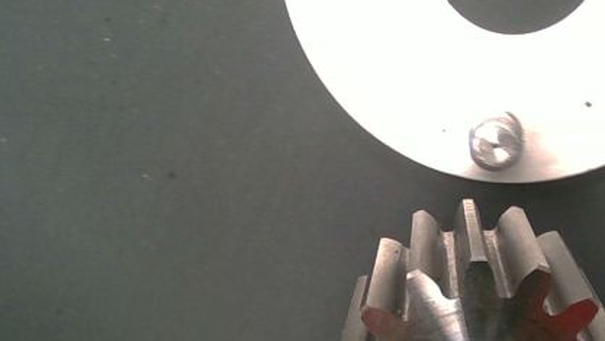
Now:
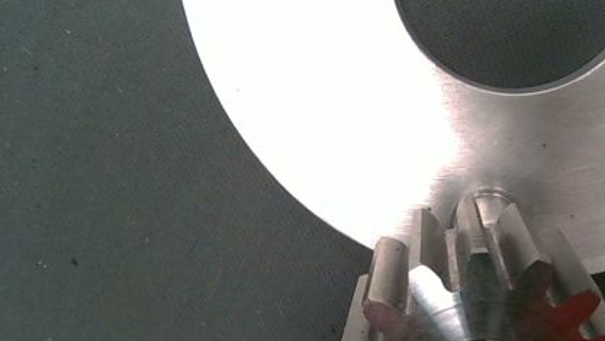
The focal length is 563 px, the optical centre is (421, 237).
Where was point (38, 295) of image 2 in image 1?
[139, 203]
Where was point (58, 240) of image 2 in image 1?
[162, 156]
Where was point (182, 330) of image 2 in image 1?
[251, 232]
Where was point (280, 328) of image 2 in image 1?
[331, 231]
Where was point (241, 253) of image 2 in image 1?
[305, 166]
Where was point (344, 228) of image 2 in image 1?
[387, 142]
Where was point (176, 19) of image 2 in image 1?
out of view
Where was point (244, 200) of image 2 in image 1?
[310, 123]
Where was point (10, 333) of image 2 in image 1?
[113, 236]
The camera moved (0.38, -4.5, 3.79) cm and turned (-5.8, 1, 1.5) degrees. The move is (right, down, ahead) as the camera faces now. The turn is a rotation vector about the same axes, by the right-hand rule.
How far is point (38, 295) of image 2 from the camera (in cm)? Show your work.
Same point in image 1: (139, 203)
Lens distortion: too large to triangulate
Depth ≈ 15.4 cm
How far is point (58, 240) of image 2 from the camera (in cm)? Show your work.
Same point in image 1: (162, 156)
Lens distortion: small
Without the rotation = (162, 156) rotated by (5.8, -1, -1.5) degrees = (142, 103)
Disparity in y = 103 - 240 = -137 px
Pixels from centre = 103 - 237 = -134 px
Depth = (focal length * move down - pixels from centre * move ahead) / disparity = (563 * (-4.5) - (-134) * 3.79) / (-137) = (-2533.5 - (-507.86)) / (-137) = -2025.64 / (-137) = 14.8 cm
